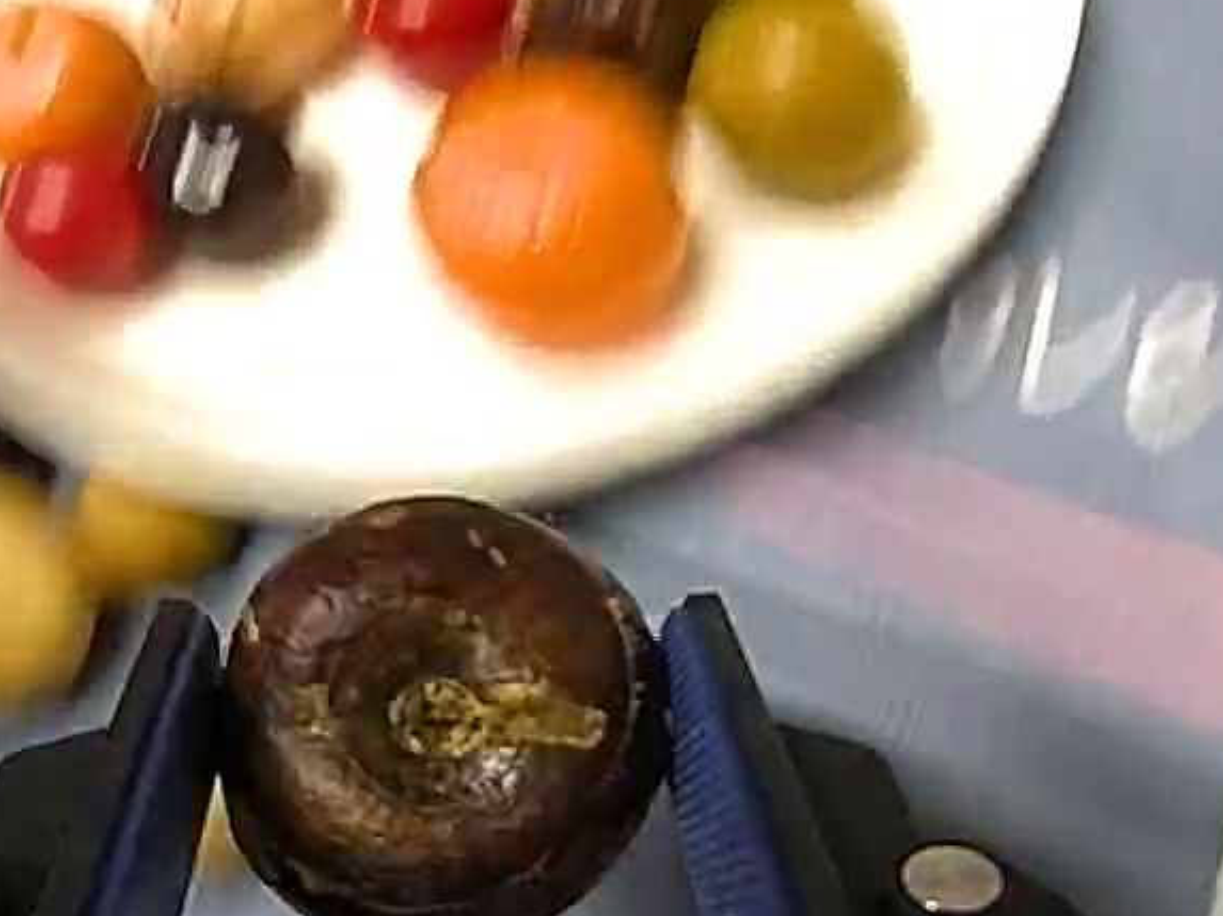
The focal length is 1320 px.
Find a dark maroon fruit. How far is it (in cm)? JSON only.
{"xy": [637, 1], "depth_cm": 22.2}
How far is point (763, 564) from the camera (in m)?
0.198
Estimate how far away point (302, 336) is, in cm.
24.3
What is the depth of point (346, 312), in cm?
24.4
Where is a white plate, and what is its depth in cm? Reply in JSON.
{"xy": [316, 385], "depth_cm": 23.5}
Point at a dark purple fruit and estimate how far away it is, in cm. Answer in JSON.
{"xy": [447, 752], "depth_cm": 10.7}
